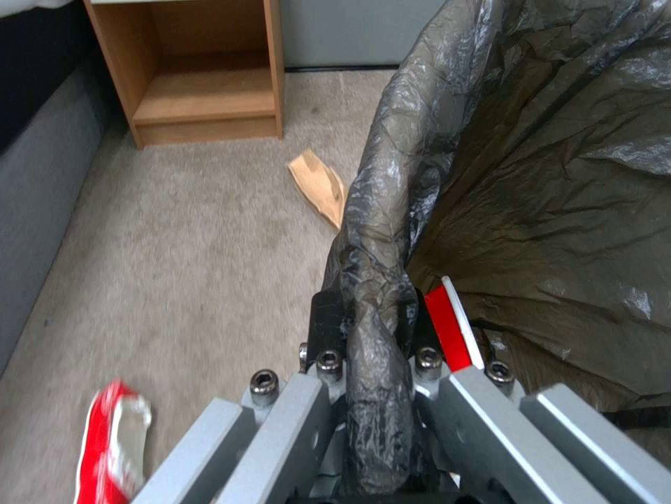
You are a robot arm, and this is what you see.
Q: Report the point-to-point distance between the spot at pixel (x=60, y=85) and the dark bag seen at (x=377, y=280). In inches, please.
A: A string stretched from the spot at pixel (x=60, y=85) to the dark bag seen at (x=377, y=280) would measure 36.0 inches.
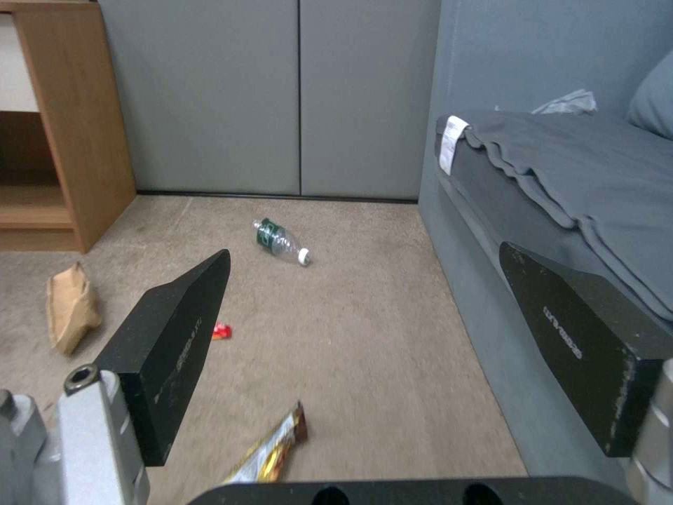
Q: Report the point-to-point distance between the spot at pixel (x=280, y=384) and the green bottle seen at (x=281, y=241). In inches, please.
A: A string stretched from the spot at pixel (x=280, y=384) to the green bottle seen at (x=281, y=241) would measure 13.5 inches.
